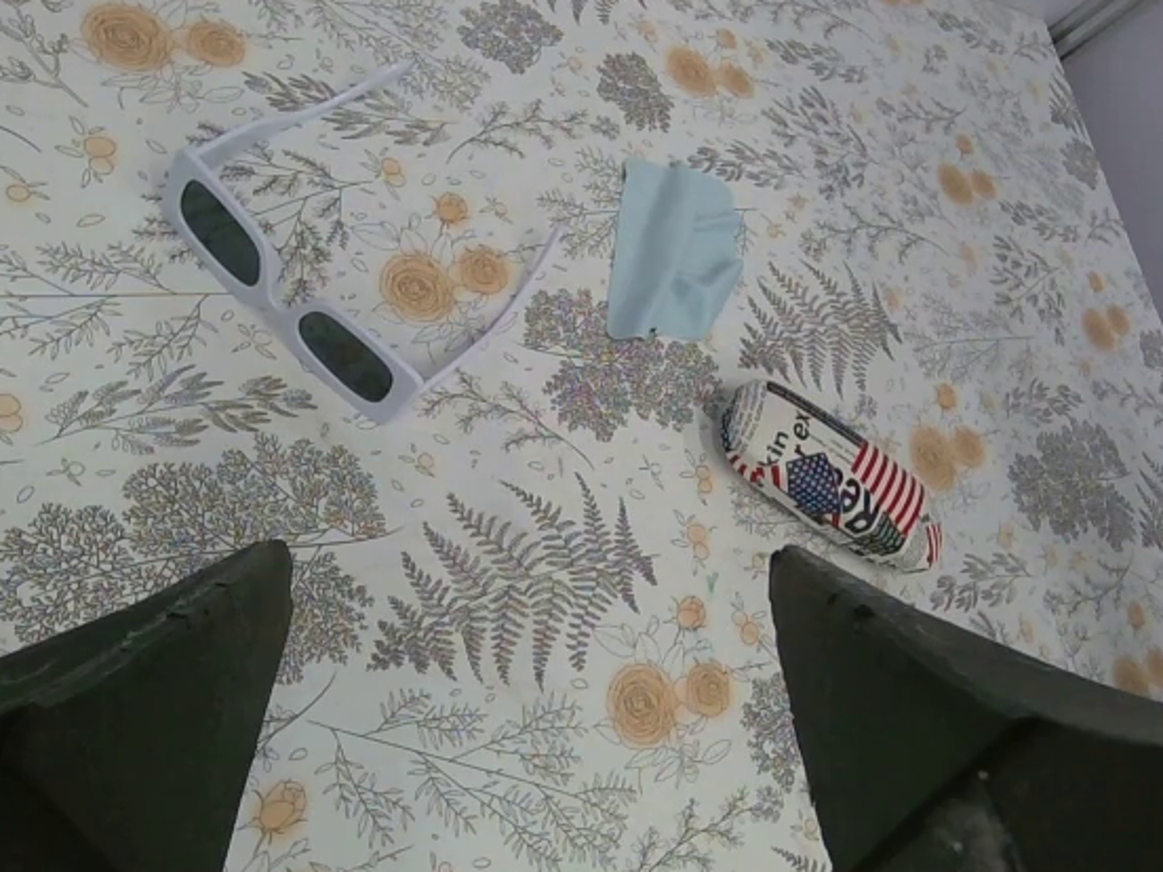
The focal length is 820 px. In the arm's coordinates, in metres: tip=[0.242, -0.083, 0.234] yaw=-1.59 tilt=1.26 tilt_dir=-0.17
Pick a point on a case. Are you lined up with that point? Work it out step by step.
Case: at (829, 477)
Going straight down, the gripper lands at: (301, 671)
Offset right in the picture ≈ 0.266 m
Offset up in the picture ≈ 0.114 m
Picture right, in the arm's axes = (cos(yaw), sin(yaw)) = (cos(-1.59), sin(-1.59)) = (-0.019, -1.000)
Picture up, in the arm's axes = (-sin(yaw), cos(yaw)) = (1.000, -0.019)
Move = offset right × picture right + offset up × picture up = 0.266 × (-0.019, -1.000) + 0.114 × (1.000, -0.019) = (0.109, -0.268) m
Target = tip + move = (0.242, -0.083) + (0.109, -0.268) = (0.351, -0.351) m
Distance to move = √(0.109² + (-0.268)²) = 0.289 m
Lined up (within 0.02 m)? 0.289 ≥ 0.02, so no
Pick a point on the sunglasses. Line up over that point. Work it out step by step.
Sunglasses: at (348, 357)
Going straight down, the gripper lands at: (301, 671)
Offset right in the picture ≈ 0.001 m
Offset up in the picture ≈ 0.134 m
Picture right, in the arm's axes = (cos(yaw), sin(yaw)) = (cos(-1.59), sin(-1.59)) = (-0.019, -1.000)
Picture up, in the arm's axes = (-sin(yaw), cos(yaw)) = (1.000, -0.019)
Move = offset right × picture right + offset up × picture up = 0.001 × (-0.019, -1.000) + 0.134 × (1.000, -0.019) = (0.134, -0.004) m
Target = tip + move = (0.242, -0.083) + (0.134, -0.004) = (0.376, -0.087) m
Distance to move = √(0.134² + (-0.004)²) = 0.134 m
Lined up before the move (within 0.02 m)? 0.134 ≥ 0.02, so no
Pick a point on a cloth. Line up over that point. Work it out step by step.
Cloth: at (675, 249)
Going straight down, the gripper lands at: (301, 671)
Offset right in the picture ≈ 0.195 m
Offset up in the picture ≈ 0.261 m
Picture right, in the arm's axes = (cos(yaw), sin(yaw)) = (cos(-1.59), sin(-1.59)) = (-0.019, -1.000)
Picture up, in the arm's axes = (-sin(yaw), cos(yaw)) = (1.000, -0.019)
Move = offset right × picture right + offset up × picture up = 0.195 × (-0.019, -1.000) + 0.261 × (1.000, -0.019) = (0.257, -0.200) m
Target = tip + move = (0.242, -0.083) + (0.257, -0.200) = (0.499, -0.283) m
Distance to move = √(0.257² + (-0.200)²) = 0.326 m
Lined up before the move (within 0.02 m)? 0.326 ≥ 0.02, so no
